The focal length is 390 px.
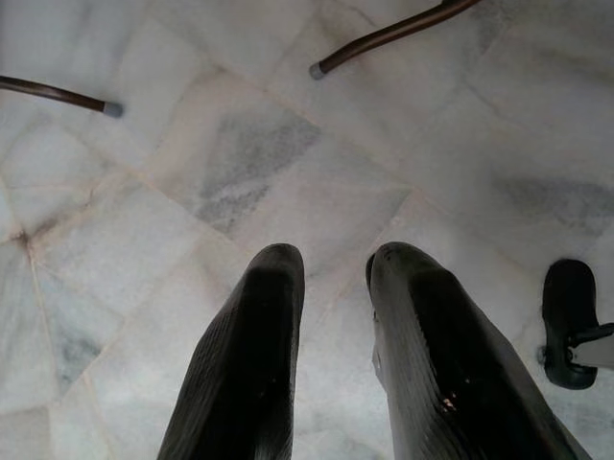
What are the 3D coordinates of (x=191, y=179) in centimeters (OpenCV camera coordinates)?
(-21.4, -8.9, 70.0)

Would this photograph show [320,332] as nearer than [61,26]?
Yes

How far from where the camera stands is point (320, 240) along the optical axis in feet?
2.18

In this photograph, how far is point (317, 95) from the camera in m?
0.68

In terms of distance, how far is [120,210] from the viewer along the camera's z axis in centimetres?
71.5

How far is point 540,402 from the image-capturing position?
0.198ft

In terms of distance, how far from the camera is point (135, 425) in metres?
0.69

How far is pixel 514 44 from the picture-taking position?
0.66 m

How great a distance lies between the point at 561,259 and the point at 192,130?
66.0 cm

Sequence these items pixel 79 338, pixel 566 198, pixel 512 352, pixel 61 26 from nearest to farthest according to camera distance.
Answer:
1. pixel 512 352
2. pixel 566 198
3. pixel 79 338
4. pixel 61 26

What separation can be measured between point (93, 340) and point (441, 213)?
0.66 meters

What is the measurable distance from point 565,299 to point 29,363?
935 mm

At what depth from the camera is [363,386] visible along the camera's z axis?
0.64 meters

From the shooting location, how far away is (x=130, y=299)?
703 mm

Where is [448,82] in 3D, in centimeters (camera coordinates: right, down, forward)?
(23.4, -24.8, 65.8)

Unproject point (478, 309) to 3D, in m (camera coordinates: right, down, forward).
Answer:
(0.030, 0.014, 0.069)

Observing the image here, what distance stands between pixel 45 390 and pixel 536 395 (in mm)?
883

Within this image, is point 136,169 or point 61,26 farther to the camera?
point 61,26

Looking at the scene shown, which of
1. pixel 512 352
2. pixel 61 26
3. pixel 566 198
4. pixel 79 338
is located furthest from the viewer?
pixel 61 26

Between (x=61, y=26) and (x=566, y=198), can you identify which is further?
(x=61, y=26)

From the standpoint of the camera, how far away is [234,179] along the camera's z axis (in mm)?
690

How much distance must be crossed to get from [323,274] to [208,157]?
11.51 inches

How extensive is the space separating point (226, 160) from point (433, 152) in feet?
1.17
